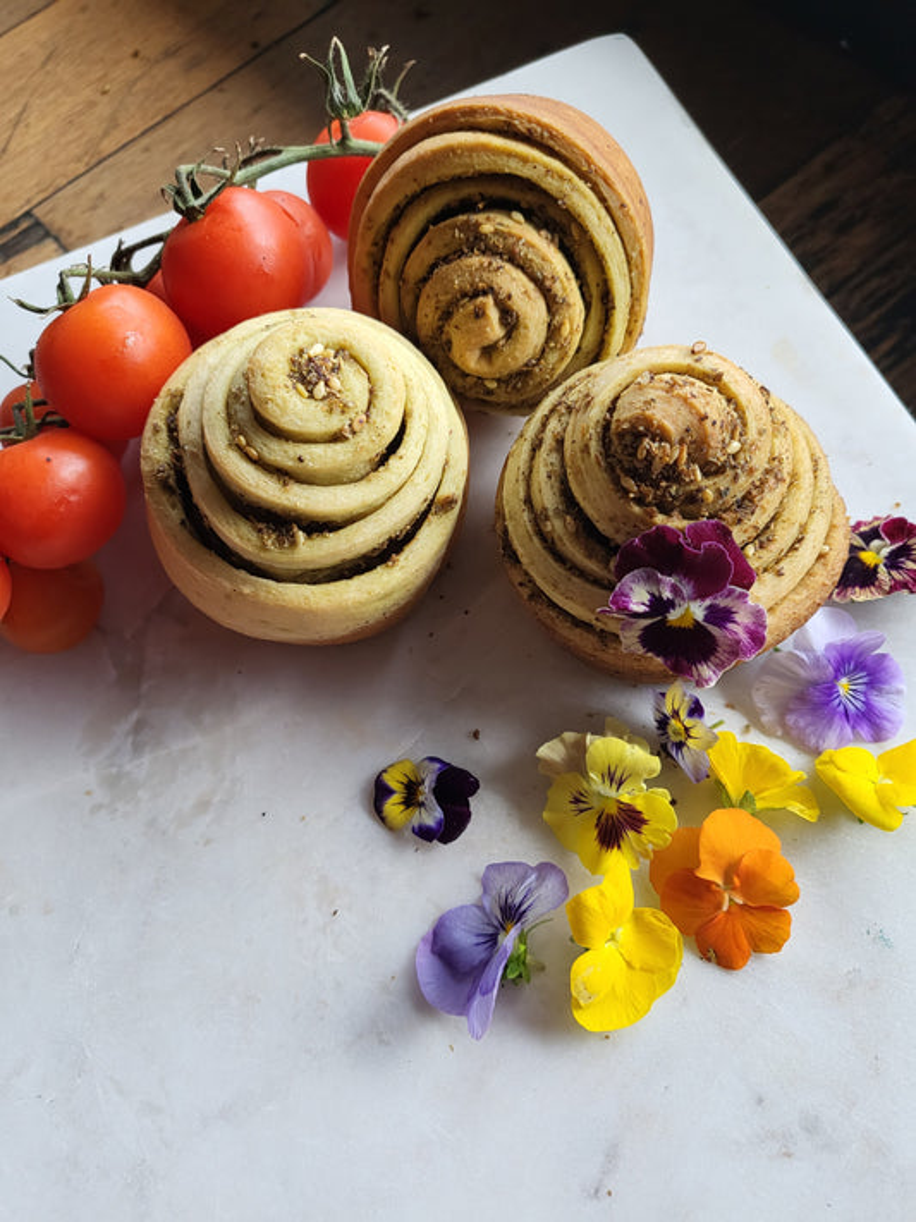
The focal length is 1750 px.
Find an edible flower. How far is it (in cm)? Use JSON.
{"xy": [487, 940], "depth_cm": 40.6}
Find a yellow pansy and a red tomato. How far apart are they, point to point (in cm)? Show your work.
Yellow pansy: at (619, 954), depth ≈ 40.0 cm
Red tomato: at (109, 360), depth ≈ 42.8 cm
Difference in the image plane ≈ 18.6 cm
Depth difference = 42.8 - 40.0 = 2.8 cm
Total distance = sqrt(difference in the image plane^2 + depth difference^2) = sqrt(18.6^2 + 2.8^2) = 18.8 cm
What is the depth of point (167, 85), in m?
0.575
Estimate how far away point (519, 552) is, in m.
0.417
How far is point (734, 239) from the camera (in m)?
0.489
